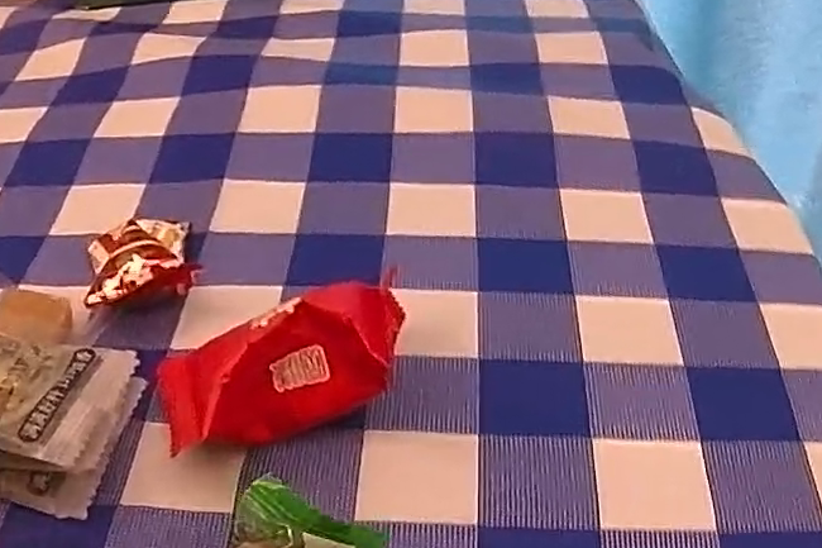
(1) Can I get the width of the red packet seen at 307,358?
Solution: About 2.9 centimetres
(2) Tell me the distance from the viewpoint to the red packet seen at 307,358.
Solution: About 22.3 centimetres
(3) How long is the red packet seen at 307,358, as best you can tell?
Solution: About 6.0 centimetres
